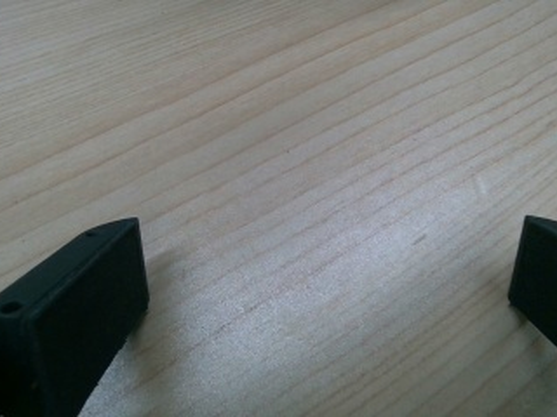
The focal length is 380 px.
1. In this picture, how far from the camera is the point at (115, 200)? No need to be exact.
13 cm.
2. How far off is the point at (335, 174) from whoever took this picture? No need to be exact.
13 cm.
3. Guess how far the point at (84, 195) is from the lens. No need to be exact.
13 cm.
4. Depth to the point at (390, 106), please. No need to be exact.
15 cm.
